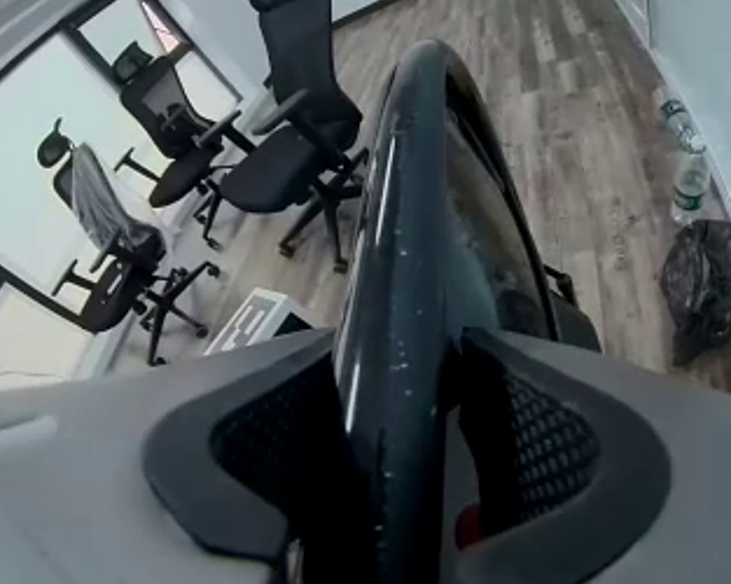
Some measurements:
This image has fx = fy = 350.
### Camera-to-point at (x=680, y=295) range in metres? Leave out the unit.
0.71

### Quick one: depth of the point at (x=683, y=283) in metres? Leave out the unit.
0.70

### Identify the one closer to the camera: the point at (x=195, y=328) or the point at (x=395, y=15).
point at (x=195, y=328)

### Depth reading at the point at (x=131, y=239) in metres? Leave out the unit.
1.56

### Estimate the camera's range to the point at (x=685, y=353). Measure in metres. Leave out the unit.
0.72

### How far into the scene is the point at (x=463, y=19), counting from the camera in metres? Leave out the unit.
1.83

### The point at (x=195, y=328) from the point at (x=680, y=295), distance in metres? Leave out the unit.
1.96

